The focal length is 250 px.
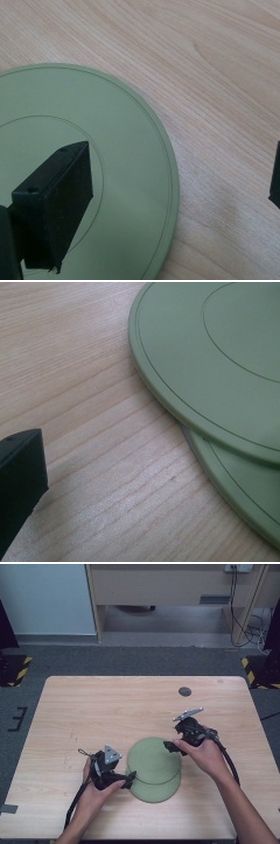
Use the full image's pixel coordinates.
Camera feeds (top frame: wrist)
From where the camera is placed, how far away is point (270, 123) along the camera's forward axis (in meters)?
0.15

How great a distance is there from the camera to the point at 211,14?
184 millimetres

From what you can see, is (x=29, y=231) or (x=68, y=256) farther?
(x=68, y=256)

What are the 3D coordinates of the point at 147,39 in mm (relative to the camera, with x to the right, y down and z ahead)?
(6, -73, 183)

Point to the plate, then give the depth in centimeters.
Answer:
[31, 152], 15.0 centimeters

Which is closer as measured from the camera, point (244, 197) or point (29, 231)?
point (29, 231)

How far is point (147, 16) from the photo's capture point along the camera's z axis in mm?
190

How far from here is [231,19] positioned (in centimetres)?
18.1

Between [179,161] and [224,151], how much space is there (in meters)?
0.03

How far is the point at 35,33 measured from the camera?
0.643 ft

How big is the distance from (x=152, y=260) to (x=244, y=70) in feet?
0.43

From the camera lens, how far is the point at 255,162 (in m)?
0.14

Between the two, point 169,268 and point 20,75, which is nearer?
point 169,268

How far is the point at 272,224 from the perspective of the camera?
133mm

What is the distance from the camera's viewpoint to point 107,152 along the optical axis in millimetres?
148

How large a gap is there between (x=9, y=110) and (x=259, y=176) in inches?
6.08

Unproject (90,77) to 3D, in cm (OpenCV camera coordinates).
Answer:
(-3.1, -4.0, 16.4)

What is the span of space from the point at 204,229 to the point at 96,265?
5.9 cm
